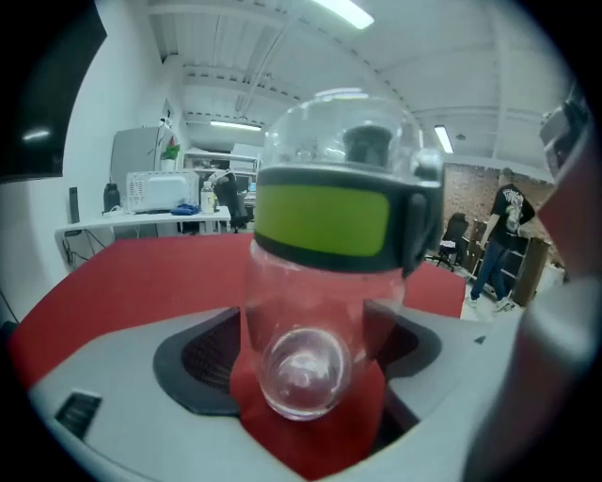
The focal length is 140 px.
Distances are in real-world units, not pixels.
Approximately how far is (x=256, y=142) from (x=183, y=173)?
434.1 centimetres

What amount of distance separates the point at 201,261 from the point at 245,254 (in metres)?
0.116

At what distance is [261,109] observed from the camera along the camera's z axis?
8.327ft

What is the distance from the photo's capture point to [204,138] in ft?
10.396

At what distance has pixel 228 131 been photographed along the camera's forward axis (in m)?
3.190

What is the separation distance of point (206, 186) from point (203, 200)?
76 millimetres

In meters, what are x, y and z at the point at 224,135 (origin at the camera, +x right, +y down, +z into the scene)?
(-2.289, -3.061, 3.294)

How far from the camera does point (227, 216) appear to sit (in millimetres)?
741

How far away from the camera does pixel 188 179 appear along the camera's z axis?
2.306 feet

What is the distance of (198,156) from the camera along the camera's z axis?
2.793 meters

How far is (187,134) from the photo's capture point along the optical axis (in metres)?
2.691

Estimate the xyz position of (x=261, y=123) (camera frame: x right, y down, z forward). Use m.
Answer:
(-1.158, -3.240, 3.242)

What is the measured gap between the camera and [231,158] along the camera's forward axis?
3282mm
